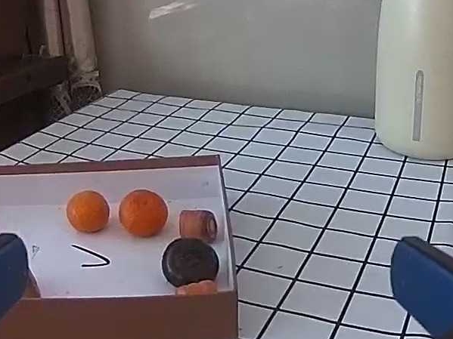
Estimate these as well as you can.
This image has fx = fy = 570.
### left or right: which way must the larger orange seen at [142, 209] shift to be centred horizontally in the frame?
right

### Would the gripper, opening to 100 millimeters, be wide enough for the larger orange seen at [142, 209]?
yep

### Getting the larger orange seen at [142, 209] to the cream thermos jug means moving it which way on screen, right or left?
right

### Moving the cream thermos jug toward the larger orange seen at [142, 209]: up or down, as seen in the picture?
down

